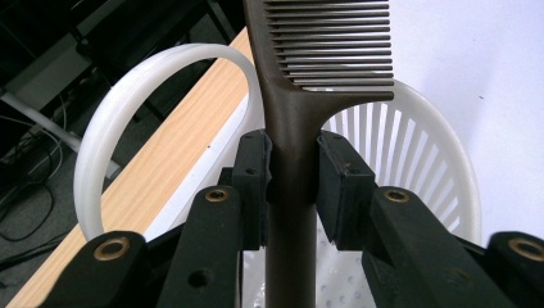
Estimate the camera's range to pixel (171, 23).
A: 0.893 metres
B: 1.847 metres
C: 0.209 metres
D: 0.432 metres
A
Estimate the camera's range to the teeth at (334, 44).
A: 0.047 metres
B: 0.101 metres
B
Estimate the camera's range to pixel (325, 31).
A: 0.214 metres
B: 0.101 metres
B
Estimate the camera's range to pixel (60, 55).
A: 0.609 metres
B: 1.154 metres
B
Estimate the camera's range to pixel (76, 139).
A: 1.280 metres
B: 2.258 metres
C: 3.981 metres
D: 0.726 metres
A
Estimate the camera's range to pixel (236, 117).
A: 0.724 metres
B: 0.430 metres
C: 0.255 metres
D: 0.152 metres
C
